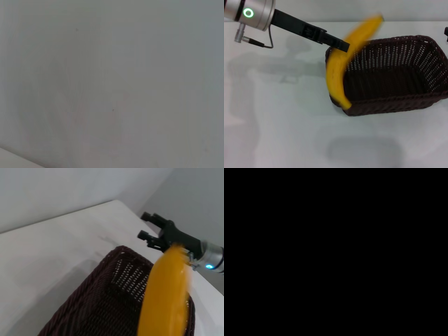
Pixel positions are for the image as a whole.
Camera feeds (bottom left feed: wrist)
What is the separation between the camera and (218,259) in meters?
0.516

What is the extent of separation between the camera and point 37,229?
58.7 cm

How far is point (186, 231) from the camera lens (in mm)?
1222

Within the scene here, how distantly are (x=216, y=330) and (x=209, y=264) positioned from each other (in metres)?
0.273

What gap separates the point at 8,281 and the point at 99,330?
22.3 centimetres

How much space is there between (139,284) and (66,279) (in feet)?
0.631

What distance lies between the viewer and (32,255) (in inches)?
20.67

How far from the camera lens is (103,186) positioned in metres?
0.740

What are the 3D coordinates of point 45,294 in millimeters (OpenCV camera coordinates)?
(-143, 93, 478)

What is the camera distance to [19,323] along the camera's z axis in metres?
0.411

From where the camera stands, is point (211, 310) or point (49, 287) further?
point (211, 310)

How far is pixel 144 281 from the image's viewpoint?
561 millimetres

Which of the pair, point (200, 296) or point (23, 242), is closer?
point (23, 242)

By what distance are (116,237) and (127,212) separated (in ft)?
0.746

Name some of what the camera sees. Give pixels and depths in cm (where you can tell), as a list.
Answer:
- basket [101, 308]: 52.0 cm
- banana [166, 297]
- pale wall [69, 189]: 60.2 cm

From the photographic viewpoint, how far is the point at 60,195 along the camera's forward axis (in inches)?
23.50

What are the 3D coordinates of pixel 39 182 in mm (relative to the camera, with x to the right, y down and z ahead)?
(-160, -162, 493)
